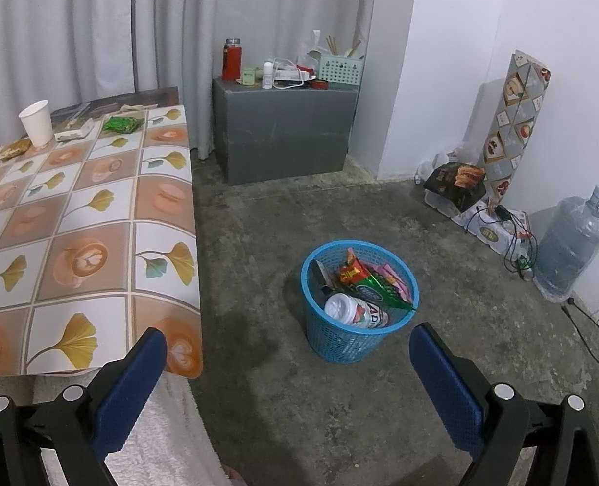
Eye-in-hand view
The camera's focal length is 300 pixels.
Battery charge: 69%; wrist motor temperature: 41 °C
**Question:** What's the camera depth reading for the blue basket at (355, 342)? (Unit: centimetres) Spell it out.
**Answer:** Fifty-eight centimetres.

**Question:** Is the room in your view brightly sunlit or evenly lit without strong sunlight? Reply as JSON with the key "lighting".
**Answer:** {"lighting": "evenly lit without strong sunlight"}

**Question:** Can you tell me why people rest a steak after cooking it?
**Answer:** Resting lets the juices settle so that less of them run out when the steak is cut.

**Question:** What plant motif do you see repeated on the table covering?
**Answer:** The table covering has a repeated yellow, fan-shaped leaf motif.

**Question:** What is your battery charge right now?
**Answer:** My battery charge is 69%.

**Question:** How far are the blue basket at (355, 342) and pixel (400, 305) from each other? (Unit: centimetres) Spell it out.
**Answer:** Twelve centimetres.

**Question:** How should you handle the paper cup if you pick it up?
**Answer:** Grip gently and keep it upright.

